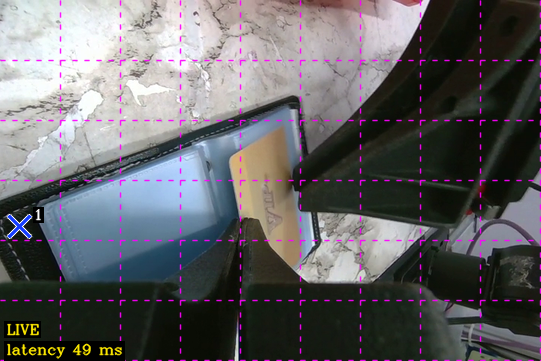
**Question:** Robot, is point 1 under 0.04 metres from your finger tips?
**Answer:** no

